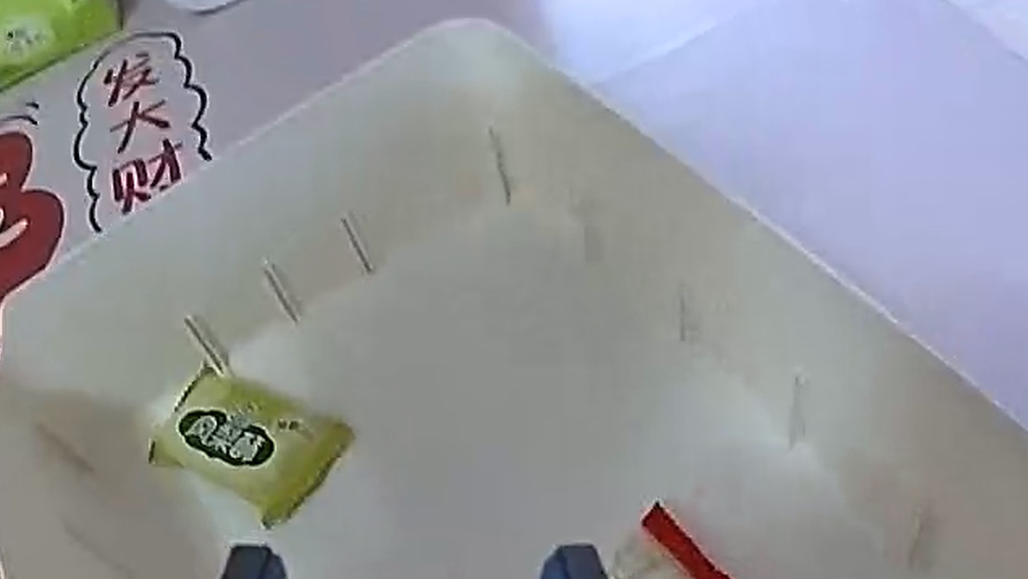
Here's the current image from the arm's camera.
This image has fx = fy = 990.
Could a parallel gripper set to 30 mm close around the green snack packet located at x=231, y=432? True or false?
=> False.
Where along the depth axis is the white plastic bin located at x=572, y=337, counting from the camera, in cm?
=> 36.8 cm.
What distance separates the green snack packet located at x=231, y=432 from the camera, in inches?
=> 14.5 in.
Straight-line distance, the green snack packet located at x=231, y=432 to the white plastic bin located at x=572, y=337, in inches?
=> 5.2 in.
